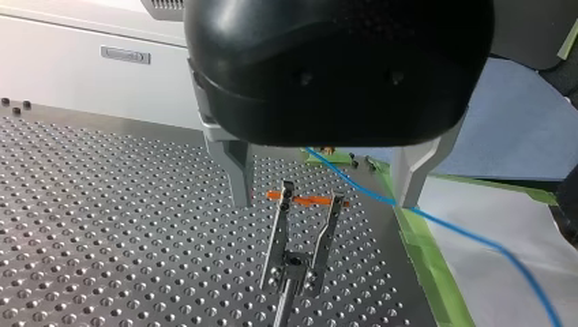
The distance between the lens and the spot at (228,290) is 35.9 centimetres.
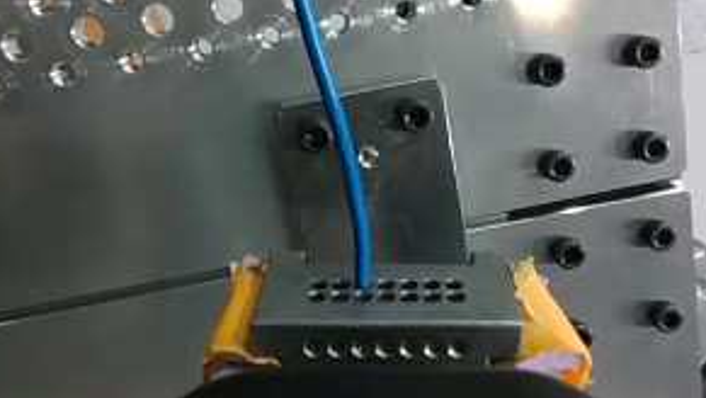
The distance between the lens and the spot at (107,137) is 21.8 centimetres.
